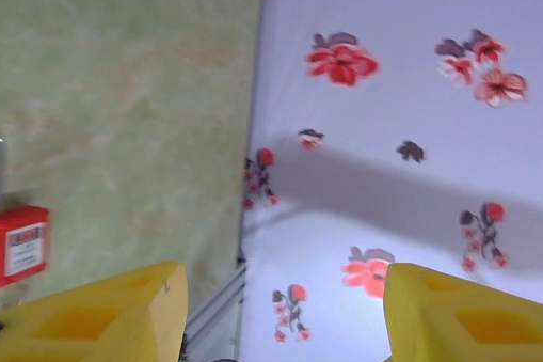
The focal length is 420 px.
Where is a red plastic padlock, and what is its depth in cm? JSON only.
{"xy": [14, 235], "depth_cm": 27.5}
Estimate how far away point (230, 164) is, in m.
0.645
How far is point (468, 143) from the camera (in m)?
0.642
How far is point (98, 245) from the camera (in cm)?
38.4
